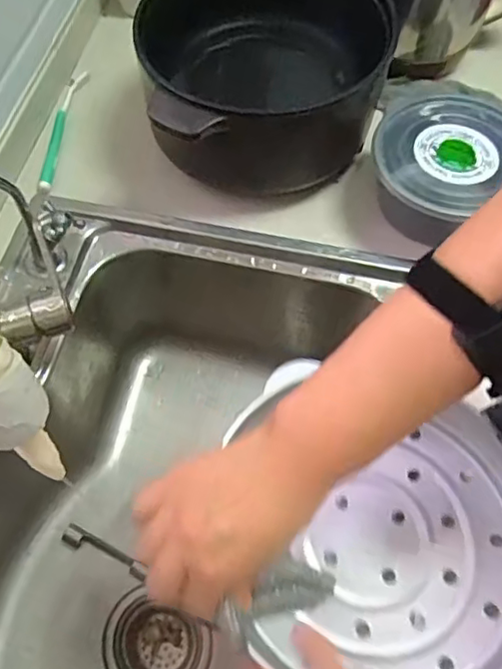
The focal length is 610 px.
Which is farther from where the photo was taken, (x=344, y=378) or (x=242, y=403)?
(x=242, y=403)

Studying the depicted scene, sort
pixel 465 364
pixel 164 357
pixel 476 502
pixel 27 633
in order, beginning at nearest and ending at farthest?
pixel 465 364 < pixel 476 502 < pixel 27 633 < pixel 164 357

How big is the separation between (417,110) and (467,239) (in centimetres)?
30.8

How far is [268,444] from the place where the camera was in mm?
376

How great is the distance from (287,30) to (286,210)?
0.203 metres

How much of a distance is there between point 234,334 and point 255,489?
41.2 cm

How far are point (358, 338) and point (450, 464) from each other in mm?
196

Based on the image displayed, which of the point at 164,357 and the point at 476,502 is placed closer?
the point at 476,502

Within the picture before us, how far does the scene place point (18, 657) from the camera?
0.620 m

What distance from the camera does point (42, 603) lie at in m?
0.643

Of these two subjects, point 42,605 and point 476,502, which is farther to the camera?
point 42,605

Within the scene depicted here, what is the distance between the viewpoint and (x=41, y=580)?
2.136 ft

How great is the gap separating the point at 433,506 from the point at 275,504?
0.560 feet

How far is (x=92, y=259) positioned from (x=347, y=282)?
25.7cm

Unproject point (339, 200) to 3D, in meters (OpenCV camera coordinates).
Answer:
(0.089, -0.143, 0.637)

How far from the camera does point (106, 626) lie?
0.644 metres

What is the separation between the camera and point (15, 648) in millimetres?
624

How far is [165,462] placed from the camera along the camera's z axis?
722mm

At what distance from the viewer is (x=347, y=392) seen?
360 millimetres

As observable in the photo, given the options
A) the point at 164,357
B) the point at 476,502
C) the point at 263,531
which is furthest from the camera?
the point at 164,357

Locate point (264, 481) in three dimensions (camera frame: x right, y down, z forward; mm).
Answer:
(6, 86, 374)

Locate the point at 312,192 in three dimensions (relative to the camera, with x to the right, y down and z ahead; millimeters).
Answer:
(61, -152, 637)

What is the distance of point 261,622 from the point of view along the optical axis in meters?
0.466
